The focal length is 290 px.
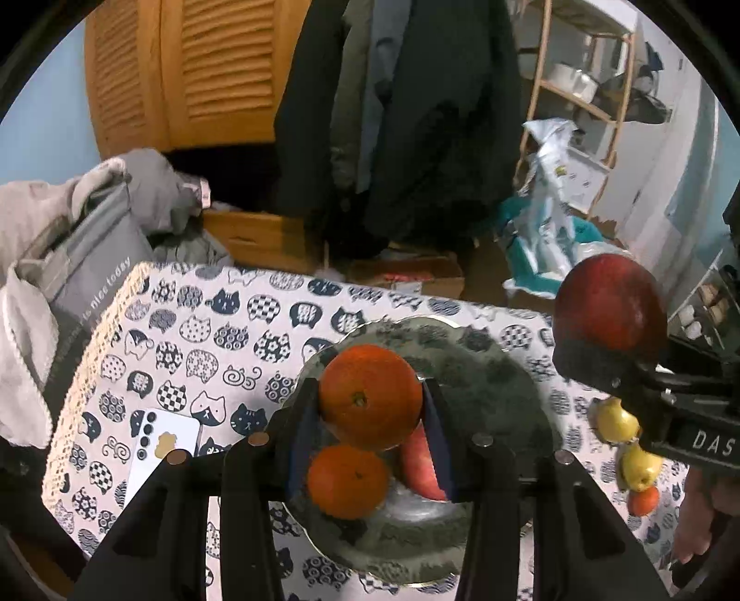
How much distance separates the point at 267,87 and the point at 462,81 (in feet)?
1.237

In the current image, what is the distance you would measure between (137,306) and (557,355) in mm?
437

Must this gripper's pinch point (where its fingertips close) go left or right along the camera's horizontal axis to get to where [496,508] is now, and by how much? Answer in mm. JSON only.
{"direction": "right", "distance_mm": 30}

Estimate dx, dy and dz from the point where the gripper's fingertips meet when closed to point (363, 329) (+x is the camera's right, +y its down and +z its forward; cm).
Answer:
(-0.4, -1.6, 18.0)

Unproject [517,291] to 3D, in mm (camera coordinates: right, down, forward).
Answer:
(280, -38, 477)

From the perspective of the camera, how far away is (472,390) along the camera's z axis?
280 mm

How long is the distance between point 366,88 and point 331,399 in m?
0.458

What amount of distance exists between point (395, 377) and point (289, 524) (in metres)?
0.201

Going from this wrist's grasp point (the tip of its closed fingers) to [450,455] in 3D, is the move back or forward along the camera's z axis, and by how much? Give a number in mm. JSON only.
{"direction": "back", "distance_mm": 58}

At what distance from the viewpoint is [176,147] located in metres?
0.518

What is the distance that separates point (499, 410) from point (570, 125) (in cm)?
60.3

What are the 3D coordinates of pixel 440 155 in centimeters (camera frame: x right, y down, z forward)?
(12.8, -27.5, 43.2)

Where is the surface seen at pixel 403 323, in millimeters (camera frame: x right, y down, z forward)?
(40, 13, 317)

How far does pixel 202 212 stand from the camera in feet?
2.243

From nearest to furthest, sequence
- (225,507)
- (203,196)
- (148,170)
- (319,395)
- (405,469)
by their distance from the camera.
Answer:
(225,507), (319,395), (405,469), (148,170), (203,196)

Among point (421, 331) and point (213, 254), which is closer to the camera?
point (421, 331)

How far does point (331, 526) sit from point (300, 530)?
0.093ft

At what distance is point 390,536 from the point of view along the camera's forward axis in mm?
194

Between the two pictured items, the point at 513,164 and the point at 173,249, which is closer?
the point at 513,164

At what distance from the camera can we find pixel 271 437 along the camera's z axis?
0.259 ft

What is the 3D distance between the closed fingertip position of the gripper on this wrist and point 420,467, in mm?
107

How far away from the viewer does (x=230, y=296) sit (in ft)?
1.052

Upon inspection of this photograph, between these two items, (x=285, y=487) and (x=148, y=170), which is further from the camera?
(x=148, y=170)

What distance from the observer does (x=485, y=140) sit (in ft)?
1.413

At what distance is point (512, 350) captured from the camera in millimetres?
305

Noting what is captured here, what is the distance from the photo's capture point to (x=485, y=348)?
1.021ft

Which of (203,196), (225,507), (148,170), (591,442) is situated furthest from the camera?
(203,196)
